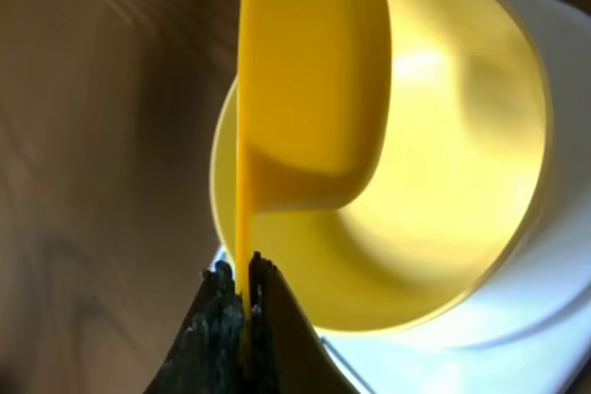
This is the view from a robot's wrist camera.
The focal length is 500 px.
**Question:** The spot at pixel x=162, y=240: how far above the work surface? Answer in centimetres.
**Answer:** 0.0 cm

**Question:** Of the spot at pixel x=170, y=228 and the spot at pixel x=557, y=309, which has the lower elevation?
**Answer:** the spot at pixel x=170, y=228

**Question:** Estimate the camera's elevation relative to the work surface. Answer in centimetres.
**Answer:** 21.1 cm

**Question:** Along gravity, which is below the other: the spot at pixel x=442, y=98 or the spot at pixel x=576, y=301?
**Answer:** the spot at pixel x=576, y=301

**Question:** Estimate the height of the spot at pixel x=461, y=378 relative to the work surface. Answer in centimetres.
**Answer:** 2.3 cm

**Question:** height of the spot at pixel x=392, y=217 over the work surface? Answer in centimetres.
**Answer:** 4.3 cm

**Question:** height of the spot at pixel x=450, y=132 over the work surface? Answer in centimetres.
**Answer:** 4.8 cm

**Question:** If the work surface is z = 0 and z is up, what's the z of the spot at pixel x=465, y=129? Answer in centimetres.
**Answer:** 4.8 cm

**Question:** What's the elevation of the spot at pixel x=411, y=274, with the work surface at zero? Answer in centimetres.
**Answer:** 4.3 cm

